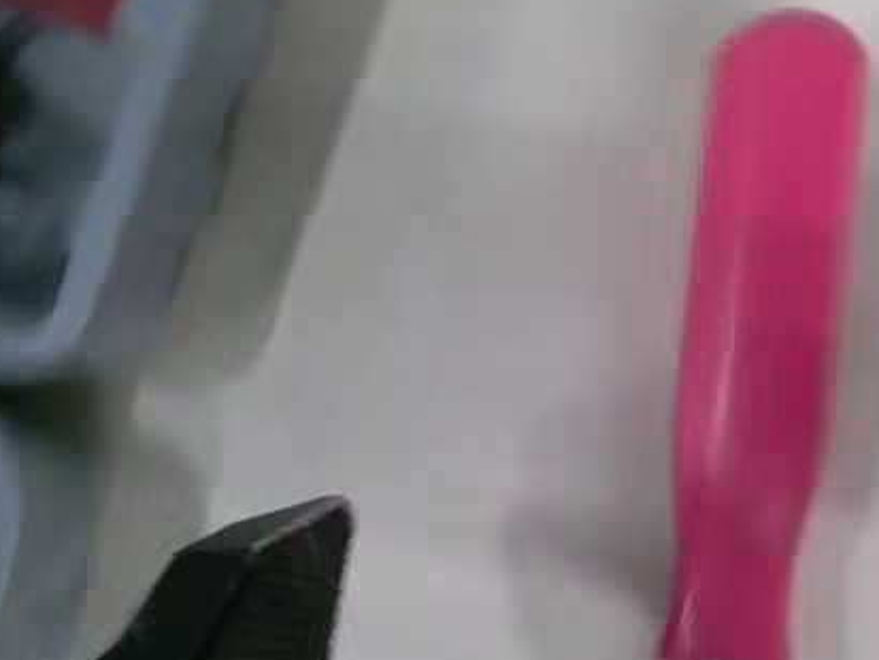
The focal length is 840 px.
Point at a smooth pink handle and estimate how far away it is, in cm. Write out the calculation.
Position in the image: (788, 79)
Edge pixels: (683, 337), (835, 354)
Span in the image = sqrt((835 - 683)^2 + (354 - 337)^2) = 153 px
Real span: about 2.0 cm
Distance from the camera = focal length * real span / span in the image = 840 * 2.0 / 153 = 11.0 cm
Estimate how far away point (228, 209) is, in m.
0.135
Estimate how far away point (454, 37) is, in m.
0.133
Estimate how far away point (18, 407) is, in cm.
13.6
